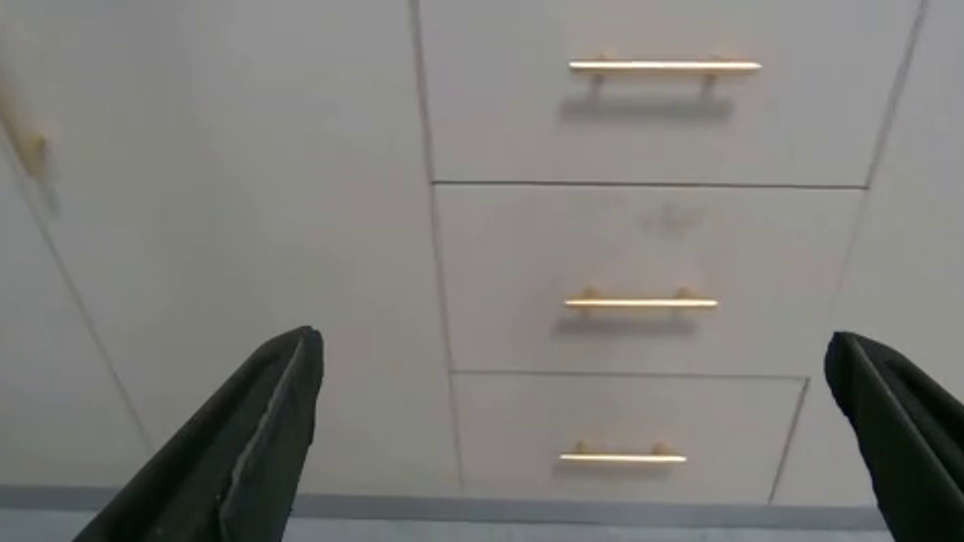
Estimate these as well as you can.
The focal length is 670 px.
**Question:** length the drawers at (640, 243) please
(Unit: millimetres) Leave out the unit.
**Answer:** 382

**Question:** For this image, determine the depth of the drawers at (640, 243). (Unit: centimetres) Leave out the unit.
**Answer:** 63.2

